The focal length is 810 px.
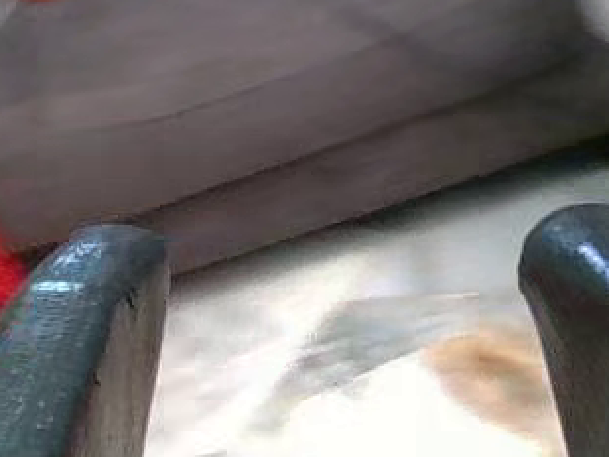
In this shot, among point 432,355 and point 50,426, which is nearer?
point 50,426

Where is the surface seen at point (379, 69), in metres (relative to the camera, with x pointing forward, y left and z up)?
(0.881, -0.081, 0.175)

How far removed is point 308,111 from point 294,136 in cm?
3.7

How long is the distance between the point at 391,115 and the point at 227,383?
14.70 inches

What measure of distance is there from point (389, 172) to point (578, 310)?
916 mm

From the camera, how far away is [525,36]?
34.95 inches

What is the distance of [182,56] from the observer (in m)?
0.862

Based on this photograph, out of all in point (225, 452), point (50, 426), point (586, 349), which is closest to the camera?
point (50, 426)

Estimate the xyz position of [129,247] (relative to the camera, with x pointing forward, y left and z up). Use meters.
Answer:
(0.089, 0.020, -0.002)

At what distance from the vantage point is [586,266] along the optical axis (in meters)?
0.086

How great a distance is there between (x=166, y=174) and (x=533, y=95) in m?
0.447

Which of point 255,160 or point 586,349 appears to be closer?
point 586,349

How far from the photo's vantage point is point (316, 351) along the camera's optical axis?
96.8 centimetres

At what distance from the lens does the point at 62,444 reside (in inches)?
2.29

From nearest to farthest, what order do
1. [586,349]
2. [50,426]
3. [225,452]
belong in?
[50,426], [586,349], [225,452]

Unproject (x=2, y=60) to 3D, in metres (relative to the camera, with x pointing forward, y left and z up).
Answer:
(0.894, 0.342, 0.191)

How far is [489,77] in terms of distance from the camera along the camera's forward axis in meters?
0.916

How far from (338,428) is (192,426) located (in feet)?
0.573

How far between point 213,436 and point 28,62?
0.470 metres

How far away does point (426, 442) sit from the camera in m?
0.840

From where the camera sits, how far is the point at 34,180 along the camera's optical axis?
89.0 centimetres

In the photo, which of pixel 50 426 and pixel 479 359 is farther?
pixel 479 359

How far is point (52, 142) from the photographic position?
87.2 cm
